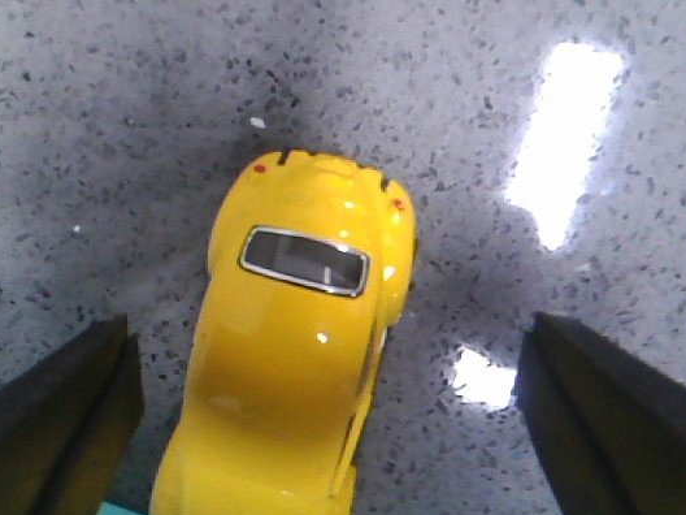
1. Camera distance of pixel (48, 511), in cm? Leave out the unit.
8.1
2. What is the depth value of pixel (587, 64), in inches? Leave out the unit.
5.8
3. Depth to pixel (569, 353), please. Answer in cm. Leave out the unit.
9.4
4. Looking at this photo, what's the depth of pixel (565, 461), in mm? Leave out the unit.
97
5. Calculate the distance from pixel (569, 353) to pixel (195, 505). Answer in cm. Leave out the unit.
8.4
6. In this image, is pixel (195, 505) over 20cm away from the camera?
no
